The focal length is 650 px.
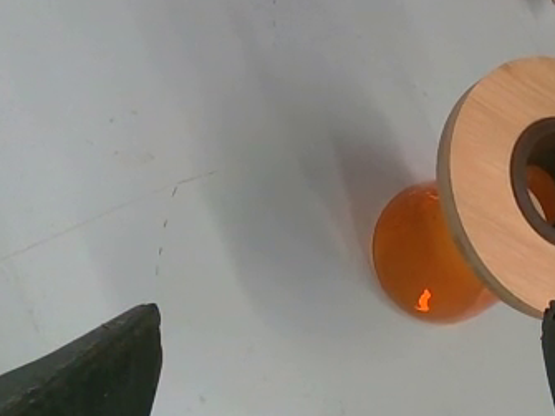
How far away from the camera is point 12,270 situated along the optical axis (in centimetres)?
34.4

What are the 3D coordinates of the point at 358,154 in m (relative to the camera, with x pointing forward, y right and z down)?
(0.410, 0.052, -0.033)

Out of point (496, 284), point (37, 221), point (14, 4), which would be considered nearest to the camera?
point (496, 284)

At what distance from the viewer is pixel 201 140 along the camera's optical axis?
387mm

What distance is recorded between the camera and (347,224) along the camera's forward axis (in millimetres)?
395

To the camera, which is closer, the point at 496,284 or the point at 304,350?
the point at 496,284

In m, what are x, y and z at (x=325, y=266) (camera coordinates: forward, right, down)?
(0.385, 0.029, 0.035)

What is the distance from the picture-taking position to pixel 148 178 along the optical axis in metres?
0.374

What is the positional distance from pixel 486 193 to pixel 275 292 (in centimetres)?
15.3

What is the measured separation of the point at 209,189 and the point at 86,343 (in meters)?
0.261

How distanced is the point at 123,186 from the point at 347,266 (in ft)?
0.444

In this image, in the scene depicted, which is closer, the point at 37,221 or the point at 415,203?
the point at 37,221

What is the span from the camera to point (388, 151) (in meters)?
0.415

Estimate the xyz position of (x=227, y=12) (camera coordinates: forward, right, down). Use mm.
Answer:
(414, -30, -121)

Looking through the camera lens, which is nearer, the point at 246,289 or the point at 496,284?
the point at 496,284

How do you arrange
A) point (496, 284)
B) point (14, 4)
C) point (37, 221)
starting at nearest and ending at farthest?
point (496, 284) → point (37, 221) → point (14, 4)

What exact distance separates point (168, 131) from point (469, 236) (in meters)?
0.198

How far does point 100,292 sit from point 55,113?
3.99 inches

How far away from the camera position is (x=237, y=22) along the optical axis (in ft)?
1.357

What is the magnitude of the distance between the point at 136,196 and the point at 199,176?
0.037 meters

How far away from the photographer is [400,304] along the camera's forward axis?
0.384m

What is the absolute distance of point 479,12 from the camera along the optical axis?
0.465 m

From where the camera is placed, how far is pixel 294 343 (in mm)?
368
